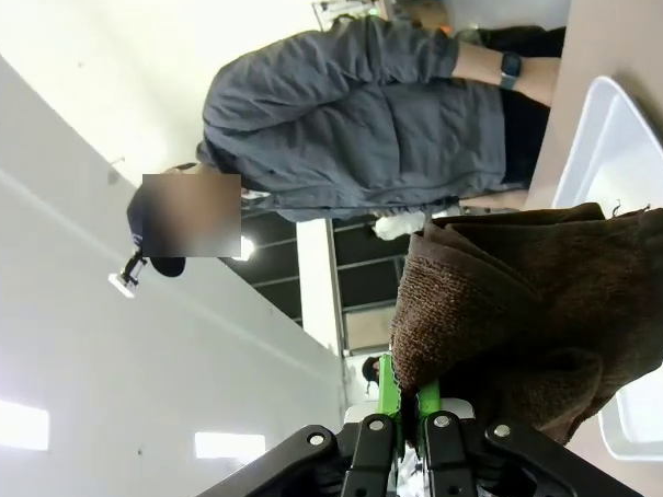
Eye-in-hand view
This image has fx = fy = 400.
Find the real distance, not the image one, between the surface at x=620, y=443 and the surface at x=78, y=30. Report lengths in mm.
about 4257 millimeters

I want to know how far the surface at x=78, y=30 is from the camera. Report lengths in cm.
about 276.1 centimeters

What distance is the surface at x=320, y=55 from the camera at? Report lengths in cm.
about 59.0 centimeters

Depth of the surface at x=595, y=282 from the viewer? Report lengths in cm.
about 12.8 centimeters

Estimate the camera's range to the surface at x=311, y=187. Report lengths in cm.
about 78.7 centimeters

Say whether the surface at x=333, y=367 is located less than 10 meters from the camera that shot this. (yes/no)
yes

